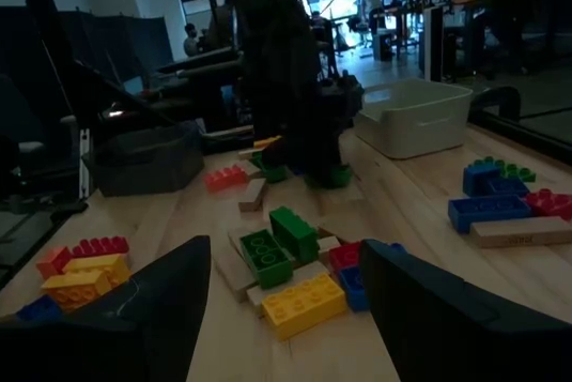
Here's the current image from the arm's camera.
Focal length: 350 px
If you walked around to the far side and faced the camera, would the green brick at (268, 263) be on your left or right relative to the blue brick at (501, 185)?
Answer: right
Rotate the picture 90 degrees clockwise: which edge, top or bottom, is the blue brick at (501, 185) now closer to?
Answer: bottom
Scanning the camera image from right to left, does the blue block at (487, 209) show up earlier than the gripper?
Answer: yes
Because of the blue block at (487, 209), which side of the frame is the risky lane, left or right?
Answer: right
